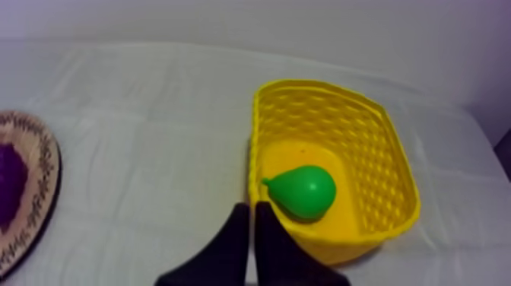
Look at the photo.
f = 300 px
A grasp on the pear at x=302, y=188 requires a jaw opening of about 7.0cm.
